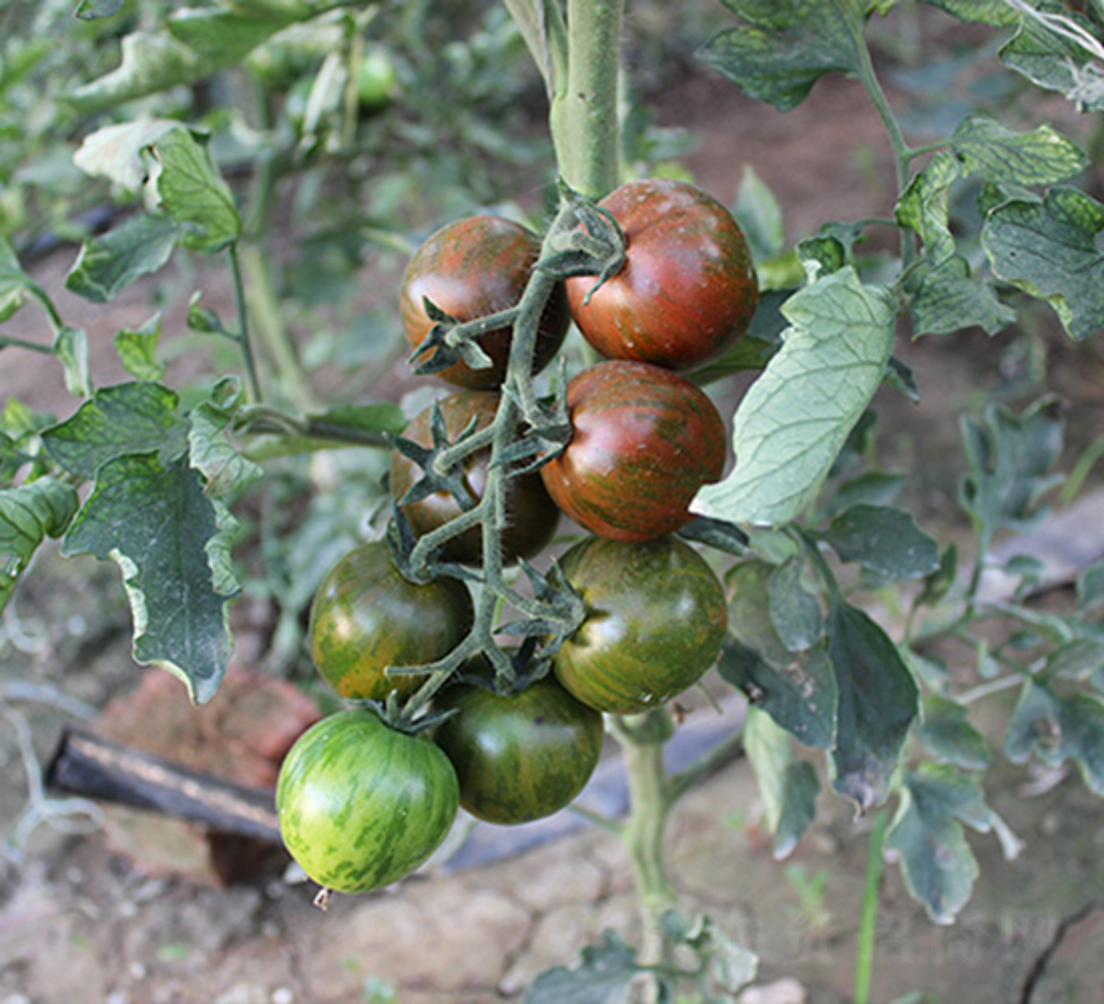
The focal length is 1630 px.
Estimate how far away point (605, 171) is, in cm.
45.7
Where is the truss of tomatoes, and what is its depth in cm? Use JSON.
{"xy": [591, 480], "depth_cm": 39.2}
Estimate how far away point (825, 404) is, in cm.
36.2
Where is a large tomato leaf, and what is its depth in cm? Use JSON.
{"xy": [805, 400], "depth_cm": 36.0}
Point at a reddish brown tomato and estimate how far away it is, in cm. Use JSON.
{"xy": [669, 280], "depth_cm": 39.4}
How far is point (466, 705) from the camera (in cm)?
41.5
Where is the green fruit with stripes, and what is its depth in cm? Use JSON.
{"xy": [364, 802], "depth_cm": 39.1}
